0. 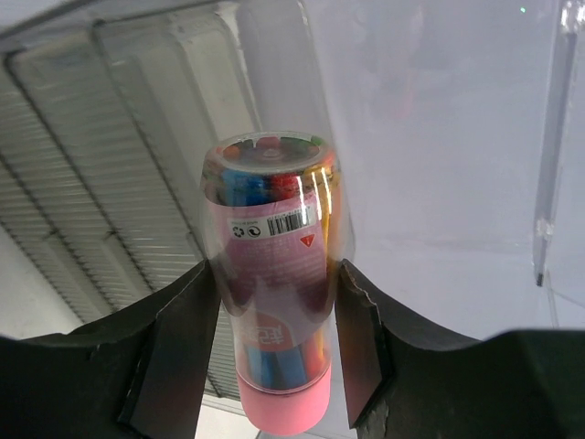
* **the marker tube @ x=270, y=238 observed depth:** 10.6 cm
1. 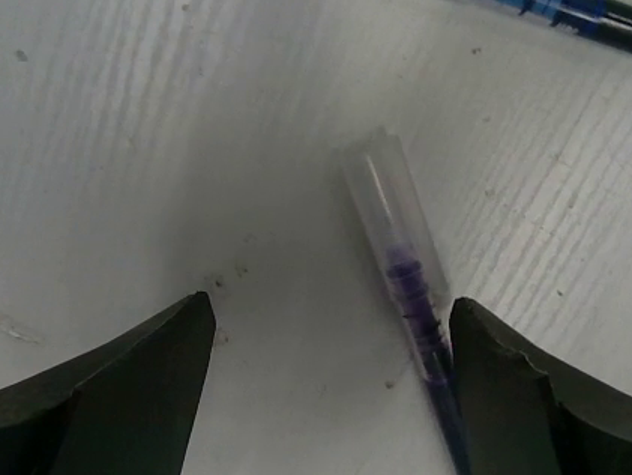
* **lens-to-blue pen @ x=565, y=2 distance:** 12.5 cm
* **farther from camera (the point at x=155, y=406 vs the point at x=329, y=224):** the point at x=329, y=224
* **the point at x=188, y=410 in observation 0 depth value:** 9.8 cm
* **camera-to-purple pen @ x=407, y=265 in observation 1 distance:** 14.9 cm
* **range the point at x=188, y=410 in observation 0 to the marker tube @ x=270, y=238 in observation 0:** 5.3 cm
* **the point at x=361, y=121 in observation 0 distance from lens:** 28.5 cm
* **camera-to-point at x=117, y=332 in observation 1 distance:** 15.5 cm
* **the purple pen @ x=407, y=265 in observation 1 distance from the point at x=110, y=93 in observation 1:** 8.1 cm
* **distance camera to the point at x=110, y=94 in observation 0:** 14.0 cm
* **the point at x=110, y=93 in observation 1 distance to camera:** 13.6 cm
